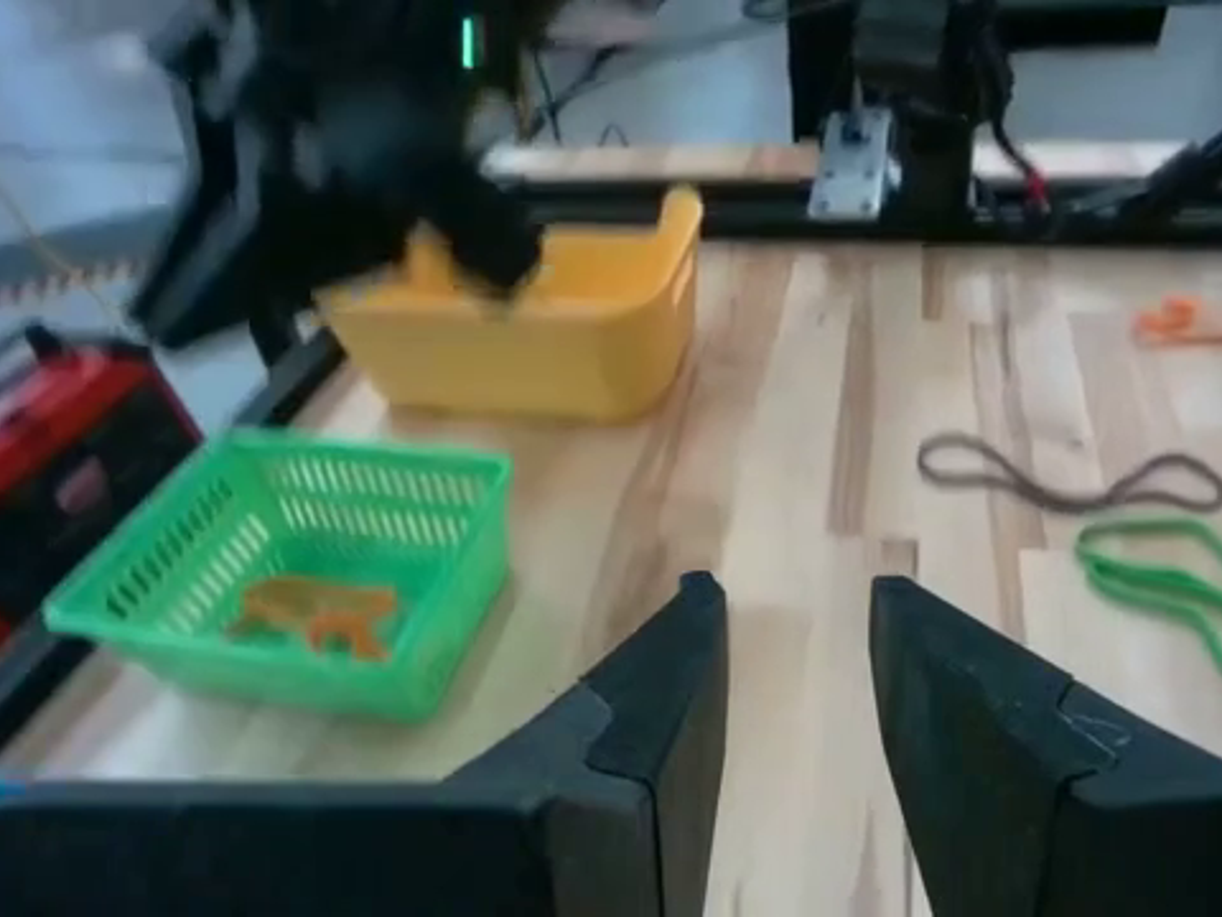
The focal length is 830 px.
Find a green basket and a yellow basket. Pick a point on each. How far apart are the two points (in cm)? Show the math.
Green basket: pixel (278, 505), depth ~ 39.8 cm
Yellow basket: pixel (574, 355), depth ~ 41.4 cm
Gap in the image plane ~ 16.0 cm
Depth gap = 41.4 - 39.8 = 1.6 cm
Straight-line distance = sqrt(gap in the image plane**2 + depth gap**2) = sqrt(16.0**2 + 1.6**2) = 16.1 cm
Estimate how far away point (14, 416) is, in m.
1.319
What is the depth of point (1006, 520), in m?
0.381
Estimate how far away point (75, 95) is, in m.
3.779
